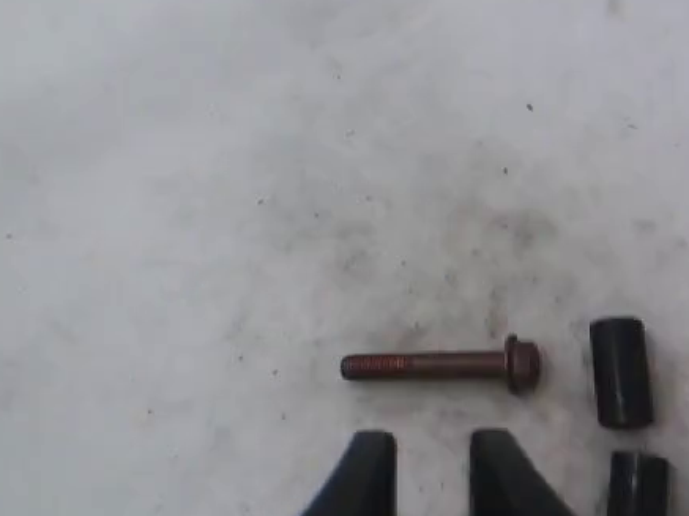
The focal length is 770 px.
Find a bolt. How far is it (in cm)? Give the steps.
Position in the image: (440, 365)
Endpoints: (383, 353), (541, 366)
Apparent size = √((541 - 383)² + (366 - 353)²) = 159 px
Physical size ≈ 6.3 cm
Distance from the camera = focal length · physical size / apparent size = 770 · 6.3 / 159 = 30.5 cm
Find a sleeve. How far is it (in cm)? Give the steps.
Position in the image: (620, 374)
Endpoints: (616, 318), (627, 429)
Apparent size = √((627 - 616)² + (429 - 318)²) = 112 px
Physical size ≈ 3.9 cm
Distance from the camera = focal length · physical size / apparent size = 770 · 3.9 / 112 = 26.8 cm
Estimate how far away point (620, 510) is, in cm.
25.6
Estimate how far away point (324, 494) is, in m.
0.09
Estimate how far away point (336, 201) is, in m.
0.35
